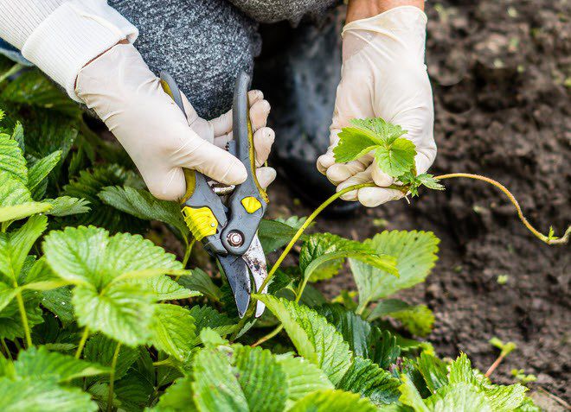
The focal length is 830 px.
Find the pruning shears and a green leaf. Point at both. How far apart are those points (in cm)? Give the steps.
Pruning shears: at (234, 213), depth ≈ 66.3 cm
Green leaf: at (102, 256), depth ≈ 51.3 cm
Offset in the image plane ≈ 7.7 cm
Depth offset = 66.3 − 51.3 = 15.0 cm
Distance = √(offset in the image plane² + depth offset²) = √(7.7² + 15.0²) = 16.9 cm
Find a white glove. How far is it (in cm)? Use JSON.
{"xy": [381, 96], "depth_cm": 74.2}
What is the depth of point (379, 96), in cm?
74.5
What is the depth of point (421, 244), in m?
0.722
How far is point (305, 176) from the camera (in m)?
0.947
